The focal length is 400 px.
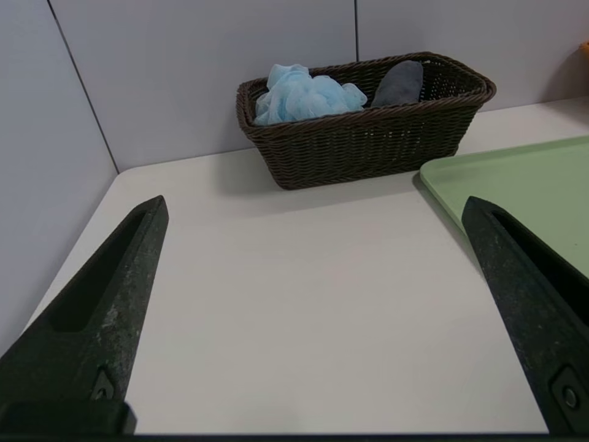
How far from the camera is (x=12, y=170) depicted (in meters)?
0.397

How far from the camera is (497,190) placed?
0.442 m

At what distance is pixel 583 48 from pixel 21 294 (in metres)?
0.788

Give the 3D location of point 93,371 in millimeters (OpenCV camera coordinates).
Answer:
(-36, 27, 69)

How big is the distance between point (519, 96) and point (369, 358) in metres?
0.548

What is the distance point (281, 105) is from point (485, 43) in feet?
1.129

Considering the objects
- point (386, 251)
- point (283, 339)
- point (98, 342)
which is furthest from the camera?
point (386, 251)

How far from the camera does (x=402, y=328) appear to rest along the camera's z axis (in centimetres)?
31.0

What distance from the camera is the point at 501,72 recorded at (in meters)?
0.615

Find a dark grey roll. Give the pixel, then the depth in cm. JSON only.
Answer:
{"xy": [399, 85], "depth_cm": 51.2}

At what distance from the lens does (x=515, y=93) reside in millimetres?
634

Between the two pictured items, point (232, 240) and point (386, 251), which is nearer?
point (386, 251)

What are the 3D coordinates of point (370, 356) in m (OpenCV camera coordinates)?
(0.056, 0.100, 0.293)

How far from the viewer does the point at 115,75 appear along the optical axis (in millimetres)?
562

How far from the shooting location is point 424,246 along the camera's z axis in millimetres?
387

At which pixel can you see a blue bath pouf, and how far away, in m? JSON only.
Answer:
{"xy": [302, 96], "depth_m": 0.459}

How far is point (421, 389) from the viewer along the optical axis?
0.268 metres

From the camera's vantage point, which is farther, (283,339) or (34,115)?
(34,115)

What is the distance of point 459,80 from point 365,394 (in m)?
0.415
